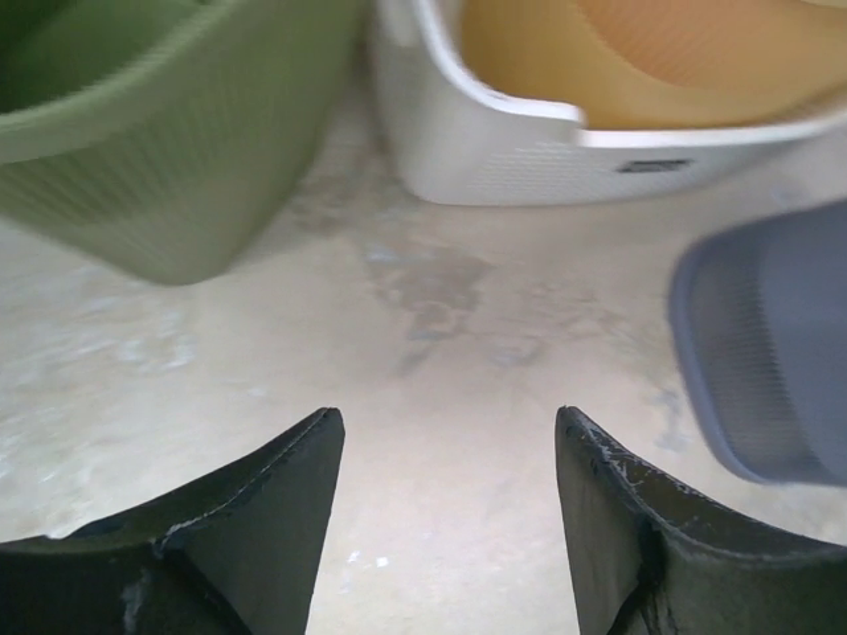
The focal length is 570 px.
- Which sits nearest the claw tips: the white basket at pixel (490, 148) or the ribbed olive-green bin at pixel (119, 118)?
= ribbed olive-green bin
